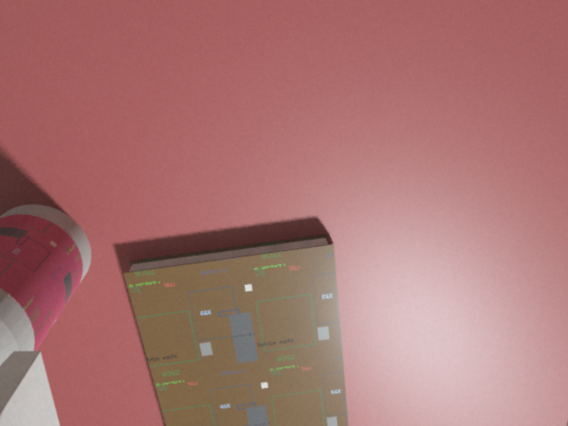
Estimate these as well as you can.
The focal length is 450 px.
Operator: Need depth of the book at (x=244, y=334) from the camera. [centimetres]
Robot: 27.2 centimetres
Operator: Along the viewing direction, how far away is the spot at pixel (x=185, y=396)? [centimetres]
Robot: 28.5 centimetres
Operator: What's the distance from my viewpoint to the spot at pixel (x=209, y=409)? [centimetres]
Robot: 29.1 centimetres
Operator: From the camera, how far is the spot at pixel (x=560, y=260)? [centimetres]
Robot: 28.9 centimetres
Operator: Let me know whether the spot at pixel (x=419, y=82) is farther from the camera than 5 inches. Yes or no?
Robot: Yes
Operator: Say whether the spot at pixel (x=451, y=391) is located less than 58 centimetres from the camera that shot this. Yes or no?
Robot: Yes
